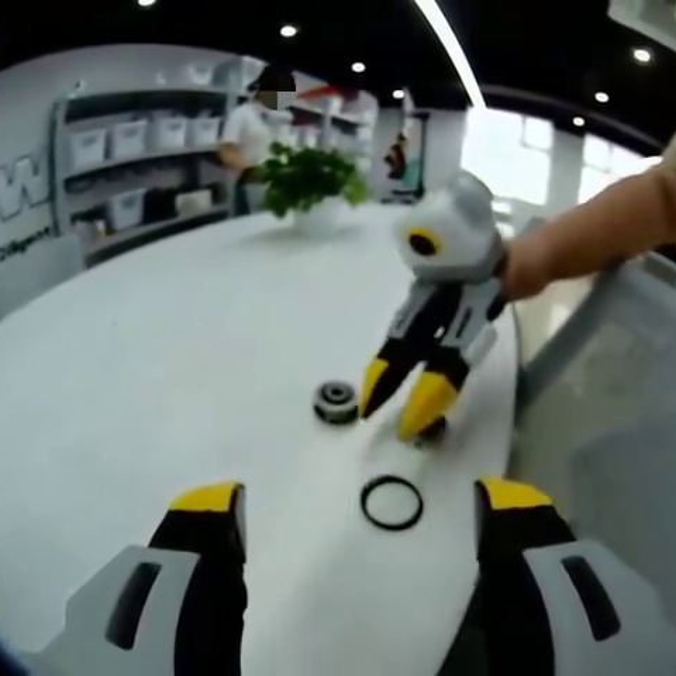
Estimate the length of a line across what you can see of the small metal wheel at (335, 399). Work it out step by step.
Physical size: about 4.1 cm
Edges: (335, 380), (335, 424)
Size in pixels = 424 - 380 = 44 px
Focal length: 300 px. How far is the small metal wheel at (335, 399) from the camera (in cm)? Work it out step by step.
Distance from the camera = focal length * physical size / size in pixels = 300 * 4.1 / 44 = 28.0 cm
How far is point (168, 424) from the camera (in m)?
0.245
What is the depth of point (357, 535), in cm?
17.7
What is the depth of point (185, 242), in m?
0.872
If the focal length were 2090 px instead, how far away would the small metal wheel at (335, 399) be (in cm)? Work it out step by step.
Distance from the camera = focal length * physical size / size in pixels = 2090 * 4.1 / 44 = 194.8 cm
